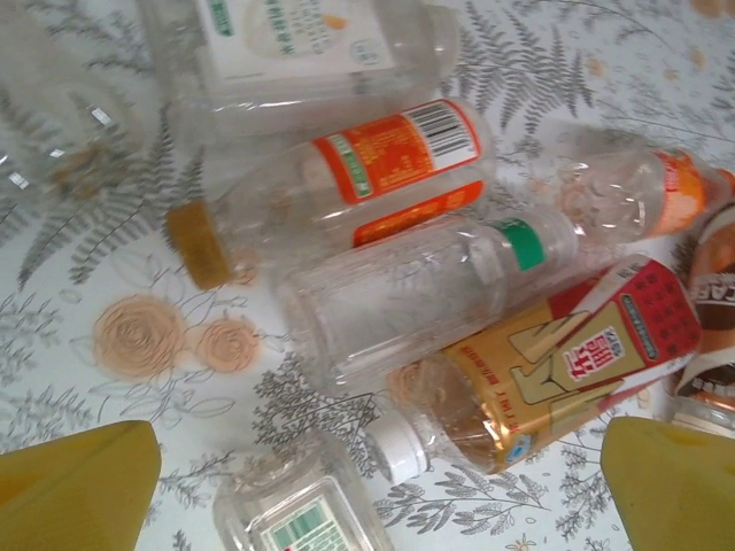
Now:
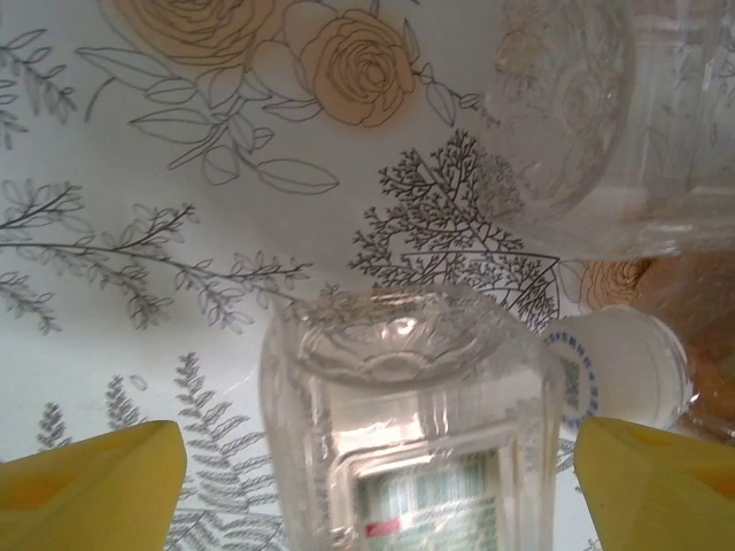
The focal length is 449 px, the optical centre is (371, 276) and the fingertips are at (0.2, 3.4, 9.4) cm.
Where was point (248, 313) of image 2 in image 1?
[206, 492]
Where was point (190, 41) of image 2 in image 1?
[142, 365]
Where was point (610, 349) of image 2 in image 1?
[383, 433]
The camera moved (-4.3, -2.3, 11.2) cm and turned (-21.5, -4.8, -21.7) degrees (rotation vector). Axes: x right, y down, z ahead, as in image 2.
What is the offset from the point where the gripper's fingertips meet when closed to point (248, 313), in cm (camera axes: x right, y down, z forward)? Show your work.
In image 1: (206, 492)
Lens distortion: small
Without the rotation = (206, 492) rotated by (21.5, 4.8, 21.7) degrees = (227, 249)
Disparity in y = 249 - 313 = -64 px
Pixels from centre = 249 - 276 = -27 px
Depth = (focal length × move down - pixels from centre × move ahead) / disparity = (449 × (-2.3) - (-27) × 11.2) / (-64) = (-1032.7 - (-302.4)) / (-64) = -730.3 / (-64) = 11.4 cm
Right of the camera = (x - centre x) × depth / focal length = (248 - 371) × 11.4 / 449 = -3.1 cm
Down from the camera = (y - centre y) × depth / focal length = (313 - 276) × 11.4 / 449 = 0.9 cm
From the fingertips = (right, down, depth) - fingertips = (-3.1, 0.9, 11.4) - (0.2, 3.4, 9.4) = (-3.3, -2.5, 2.0) cm
Between the fingers? no
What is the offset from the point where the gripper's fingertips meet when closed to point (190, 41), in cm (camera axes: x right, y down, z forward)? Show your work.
In image 1: (142, 365)
Lens distortion: small
Without the rotation = (142, 365) rotated by (21.5, 4.8, 21.7) degrees = (196, 114)
Disparity in y = 114 - 41 = 73 px
Pixels from centre = 114 - 276 = -162 px
Depth = (focal length × move down - pixels from centre × move ahead) / disparity = (449 × (-2.3) - (-162) × 11.2) / 73 = (-1032.7 - (-1814.4)) / 73 = 781.7 / 73 = 10.7 cm
Right of the camera = (x - centre x) × depth / focal length = (190 - 371) × 10.7 / 449 = -4.3 cm
Down from the camera = (y - centre y) × depth / focal length = (41 - 276) × 10.7 / 449 = -5.6 cm
From the fingertips = (right, down, depth) - fingertips = (-4.3, -5.6, 10.7) - (0.2, 3.4, 9.4) = (-4.5, -9.0, 1.3) cm
Between the fingers? no
